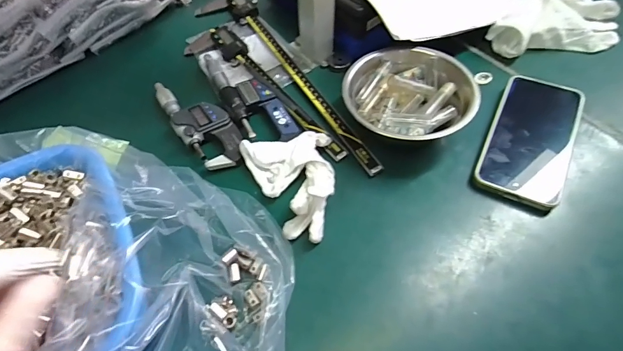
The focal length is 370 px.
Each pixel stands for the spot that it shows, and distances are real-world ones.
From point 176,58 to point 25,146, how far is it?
23.4 centimetres

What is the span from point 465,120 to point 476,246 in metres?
0.115

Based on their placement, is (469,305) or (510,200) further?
(510,200)

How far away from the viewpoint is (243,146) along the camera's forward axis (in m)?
0.376

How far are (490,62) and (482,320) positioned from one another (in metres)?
0.308

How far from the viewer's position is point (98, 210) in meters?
0.294

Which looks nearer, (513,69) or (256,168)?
(256,168)

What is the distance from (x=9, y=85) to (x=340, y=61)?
1.429ft

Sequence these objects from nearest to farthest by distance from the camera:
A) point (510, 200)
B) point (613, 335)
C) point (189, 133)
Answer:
point (613, 335), point (510, 200), point (189, 133)

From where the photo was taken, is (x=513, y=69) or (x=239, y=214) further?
(x=513, y=69)

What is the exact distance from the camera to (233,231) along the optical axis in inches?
11.95

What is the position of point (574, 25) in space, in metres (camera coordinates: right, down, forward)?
(0.315, -0.180, 0.460)

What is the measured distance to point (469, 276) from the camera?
314 mm

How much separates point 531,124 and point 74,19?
54.6cm

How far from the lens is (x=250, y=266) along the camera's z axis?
0.318 metres

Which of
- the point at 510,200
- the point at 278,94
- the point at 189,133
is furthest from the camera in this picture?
the point at 278,94

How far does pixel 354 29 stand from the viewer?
0.439m

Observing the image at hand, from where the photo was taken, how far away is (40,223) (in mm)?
284

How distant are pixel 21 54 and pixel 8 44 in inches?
0.68

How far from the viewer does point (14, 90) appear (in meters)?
0.473

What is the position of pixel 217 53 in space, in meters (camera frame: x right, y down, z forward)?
(-0.126, -0.161, 0.483)

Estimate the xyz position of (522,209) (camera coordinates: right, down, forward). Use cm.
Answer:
(19.2, 3.1, 34.7)

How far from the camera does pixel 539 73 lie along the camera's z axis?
0.455 m
